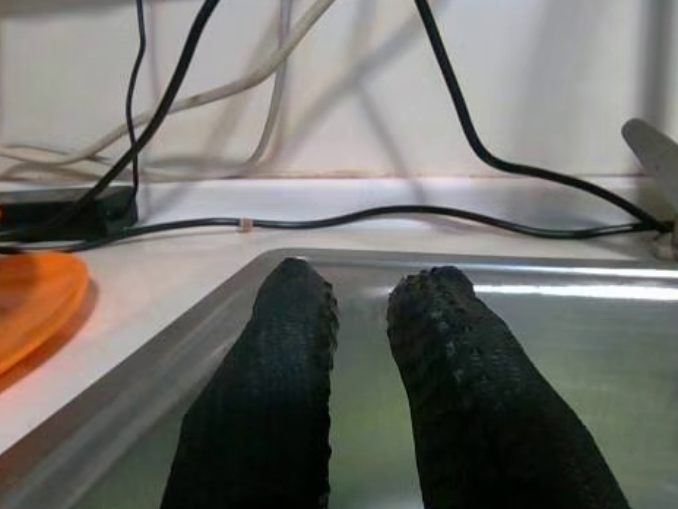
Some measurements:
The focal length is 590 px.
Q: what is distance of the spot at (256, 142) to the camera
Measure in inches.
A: 18.0 in
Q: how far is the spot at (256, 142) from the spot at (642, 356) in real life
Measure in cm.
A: 30.3 cm
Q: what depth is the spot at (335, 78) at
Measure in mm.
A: 427 mm
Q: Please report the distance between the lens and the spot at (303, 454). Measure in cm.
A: 6.2 cm
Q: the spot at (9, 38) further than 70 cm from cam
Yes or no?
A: no
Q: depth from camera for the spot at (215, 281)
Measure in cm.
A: 36.1 cm
